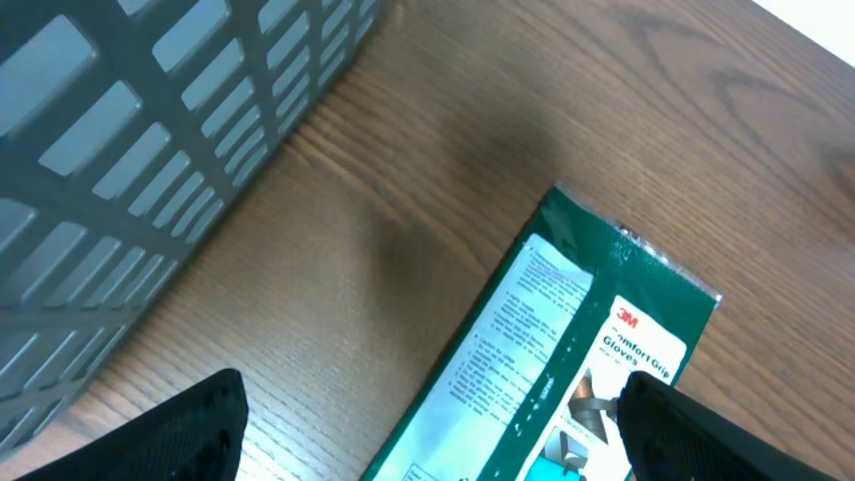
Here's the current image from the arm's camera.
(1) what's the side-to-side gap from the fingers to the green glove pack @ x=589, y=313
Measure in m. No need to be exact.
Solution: 0.10 metres to the right
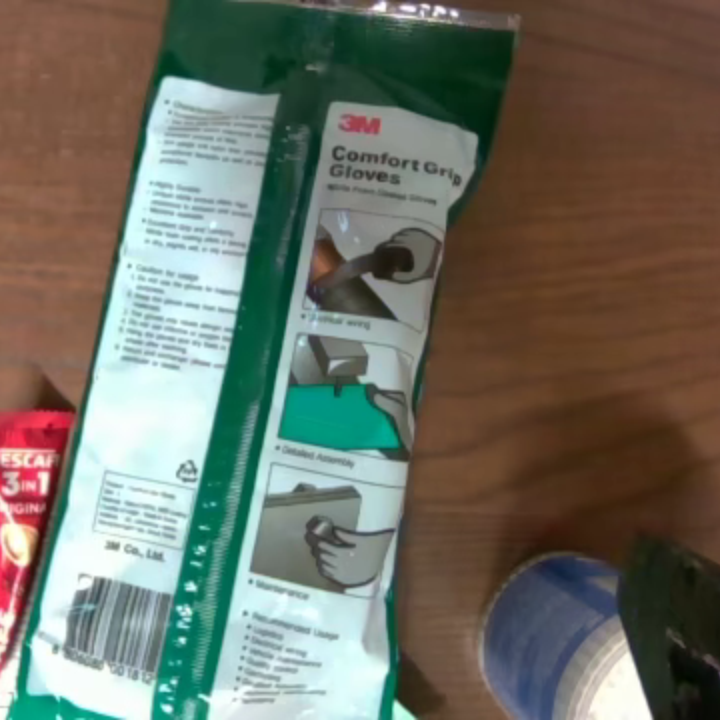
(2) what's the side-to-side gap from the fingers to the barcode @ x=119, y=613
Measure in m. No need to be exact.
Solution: 0.06 metres to the left
